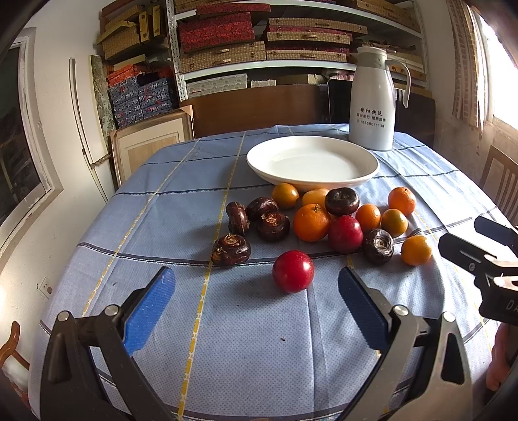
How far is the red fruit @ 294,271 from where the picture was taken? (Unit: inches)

Looks like 6.5 in.

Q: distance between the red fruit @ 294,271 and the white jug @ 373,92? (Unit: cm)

It's about 50.4 cm.

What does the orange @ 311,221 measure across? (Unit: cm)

Probably around 4.1 cm.

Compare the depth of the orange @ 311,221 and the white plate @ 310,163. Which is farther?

It would be the white plate.

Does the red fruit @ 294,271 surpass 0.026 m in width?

Yep.

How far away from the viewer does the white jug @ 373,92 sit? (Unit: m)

About 0.382 m from the camera.

